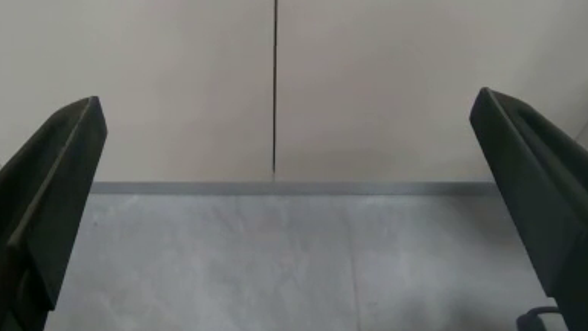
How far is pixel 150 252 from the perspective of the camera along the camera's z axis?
2.440ft

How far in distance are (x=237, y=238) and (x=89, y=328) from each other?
24.0 centimetres

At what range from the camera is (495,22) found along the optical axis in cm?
51.9

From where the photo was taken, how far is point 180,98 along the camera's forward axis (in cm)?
57.1

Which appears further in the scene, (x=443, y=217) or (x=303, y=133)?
(x=443, y=217)

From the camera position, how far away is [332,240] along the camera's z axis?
0.785 metres

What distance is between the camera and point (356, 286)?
2.431 feet

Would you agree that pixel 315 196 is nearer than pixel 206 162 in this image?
No

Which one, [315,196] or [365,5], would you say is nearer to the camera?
[365,5]

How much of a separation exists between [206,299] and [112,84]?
0.335 meters

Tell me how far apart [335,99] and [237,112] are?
11.7 centimetres

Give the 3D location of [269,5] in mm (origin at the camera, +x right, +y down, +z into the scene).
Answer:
(-24, -157, 479)

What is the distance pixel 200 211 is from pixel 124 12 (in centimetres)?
39.0

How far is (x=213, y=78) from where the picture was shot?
1.808 feet

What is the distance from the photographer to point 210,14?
0.481 m

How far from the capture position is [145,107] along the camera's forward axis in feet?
1.895

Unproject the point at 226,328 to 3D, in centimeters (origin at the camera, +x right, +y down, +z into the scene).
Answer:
(-9.2, 22.1, 68.9)

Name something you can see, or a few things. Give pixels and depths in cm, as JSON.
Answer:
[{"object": "closed cabinet doors", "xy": [454, 3], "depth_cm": 49.7}]
